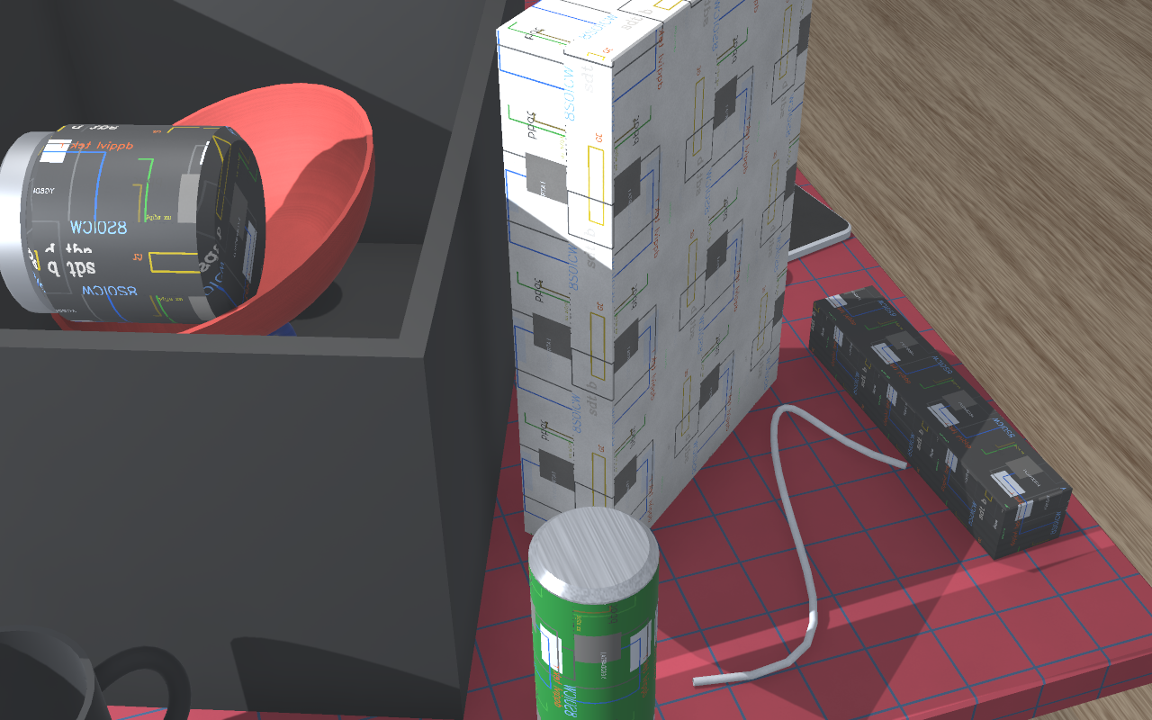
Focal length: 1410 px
**The box at (x=644, y=235) is how far from the camera? Give it in m.**
0.630 m

**Roughly how far is the box at (x=644, y=235) from the point at (x=265, y=202) in the actual scene? Give it in m.**
0.234 m

**how far away is the point at (x=257, y=127) from the camera in this shot
Give it in m.**
0.751 m

**What is the depth separation between the point at (x=139, y=493) and the point at (x=265, y=202), the farther of the two? Give it in m.**
0.171 m

**Check if the point at (x=915, y=483) is closer to camera than the jar at (x=132, y=222).**
no

**Are the camera and the point at (x=477, y=581) separated by more than 1 m?**
no

